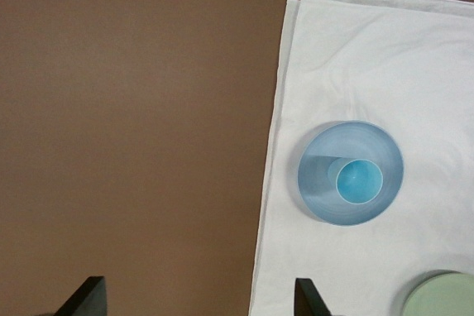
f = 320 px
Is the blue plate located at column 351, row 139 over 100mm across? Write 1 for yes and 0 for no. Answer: 1
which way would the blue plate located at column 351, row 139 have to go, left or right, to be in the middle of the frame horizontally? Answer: left
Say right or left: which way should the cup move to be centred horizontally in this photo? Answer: left
